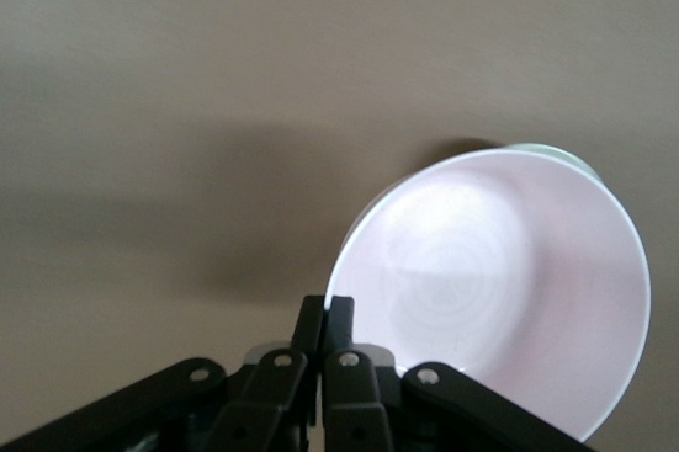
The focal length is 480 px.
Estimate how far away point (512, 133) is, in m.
0.323
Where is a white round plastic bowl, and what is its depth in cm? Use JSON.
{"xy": [497, 265], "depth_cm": 19.9}
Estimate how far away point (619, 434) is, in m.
0.370
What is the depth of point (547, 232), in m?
0.190
